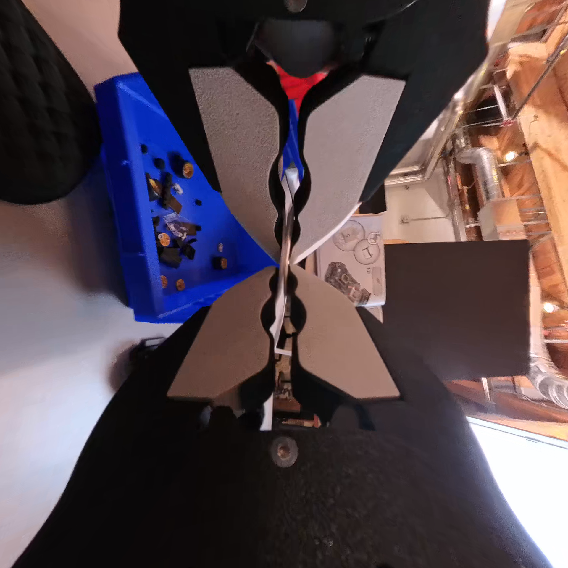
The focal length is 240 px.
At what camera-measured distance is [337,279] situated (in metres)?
0.46

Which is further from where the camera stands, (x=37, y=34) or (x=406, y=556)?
(x=37, y=34)

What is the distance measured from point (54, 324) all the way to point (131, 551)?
21.5cm

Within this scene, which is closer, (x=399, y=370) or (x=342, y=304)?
(x=399, y=370)

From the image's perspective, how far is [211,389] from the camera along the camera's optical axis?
0.215 ft

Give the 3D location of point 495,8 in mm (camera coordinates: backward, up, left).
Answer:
(-2424, 2800, -2147)

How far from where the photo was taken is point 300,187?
0.349ft

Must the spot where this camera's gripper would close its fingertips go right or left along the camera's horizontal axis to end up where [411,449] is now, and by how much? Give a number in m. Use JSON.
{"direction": "right", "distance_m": 0.027}

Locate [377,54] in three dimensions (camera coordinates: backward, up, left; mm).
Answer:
(-62, 60, -24)

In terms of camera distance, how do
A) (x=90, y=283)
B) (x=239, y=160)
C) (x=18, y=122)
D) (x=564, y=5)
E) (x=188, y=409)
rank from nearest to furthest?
1. (x=188, y=409)
2. (x=239, y=160)
3. (x=18, y=122)
4. (x=90, y=283)
5. (x=564, y=5)

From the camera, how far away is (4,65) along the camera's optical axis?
151 millimetres

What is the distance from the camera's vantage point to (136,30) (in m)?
0.06

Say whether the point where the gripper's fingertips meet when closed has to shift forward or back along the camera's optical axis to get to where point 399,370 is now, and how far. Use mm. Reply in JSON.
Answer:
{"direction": "back", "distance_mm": 74}

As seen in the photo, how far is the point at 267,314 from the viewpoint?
0.10 meters

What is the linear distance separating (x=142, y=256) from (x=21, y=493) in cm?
18.3

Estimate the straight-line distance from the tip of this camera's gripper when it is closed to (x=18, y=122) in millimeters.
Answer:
199

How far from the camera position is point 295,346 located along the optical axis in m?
0.08

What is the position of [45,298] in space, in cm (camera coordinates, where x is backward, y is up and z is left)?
(-18.1, -1.1, 18.1)

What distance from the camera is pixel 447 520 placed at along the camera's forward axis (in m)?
0.04

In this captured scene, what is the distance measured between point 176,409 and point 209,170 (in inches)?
3.23

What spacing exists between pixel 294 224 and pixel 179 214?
0.852ft

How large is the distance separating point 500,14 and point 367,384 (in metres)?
4.43

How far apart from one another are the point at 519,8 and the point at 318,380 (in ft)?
15.11

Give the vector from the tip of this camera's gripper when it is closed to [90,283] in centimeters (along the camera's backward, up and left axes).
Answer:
(-6.9, -0.8, 17.3)

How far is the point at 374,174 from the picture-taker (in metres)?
0.09

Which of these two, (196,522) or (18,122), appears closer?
(196,522)

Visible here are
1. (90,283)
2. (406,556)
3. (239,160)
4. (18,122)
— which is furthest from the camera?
(90,283)
